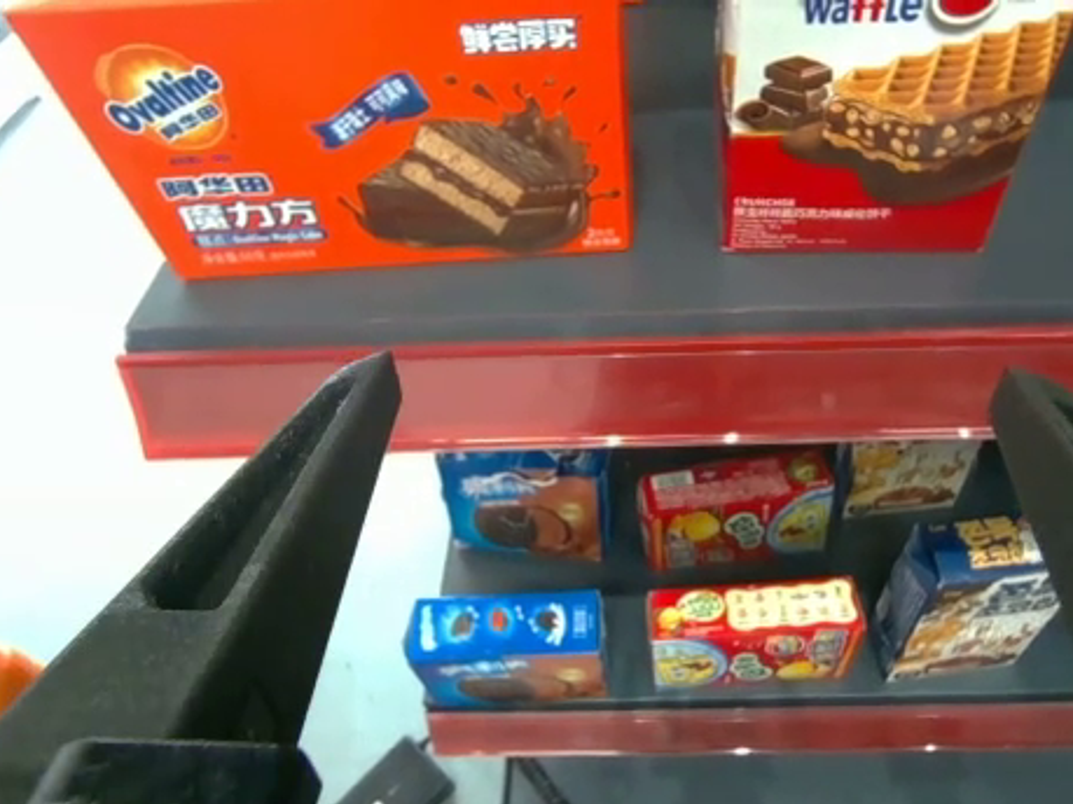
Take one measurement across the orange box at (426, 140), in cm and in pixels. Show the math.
Physical span ≈ 16.0 cm
Edges: (92, 140), (627, 140)
Span in the image = 627 − 92 = 535 px
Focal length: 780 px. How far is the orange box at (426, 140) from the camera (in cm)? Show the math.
Distance from the camera = focal length × physical span ÷ span in the image = 780 × 16.0 ÷ 535 = 23.3 cm
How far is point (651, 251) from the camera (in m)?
0.273
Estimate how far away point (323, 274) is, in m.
0.271
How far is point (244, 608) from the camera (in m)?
0.080
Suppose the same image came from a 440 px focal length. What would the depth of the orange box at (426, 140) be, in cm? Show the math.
Distance from the camera = focal length × physical span ÷ span in the image = 440 × 16.0 ÷ 535 = 13.2 cm
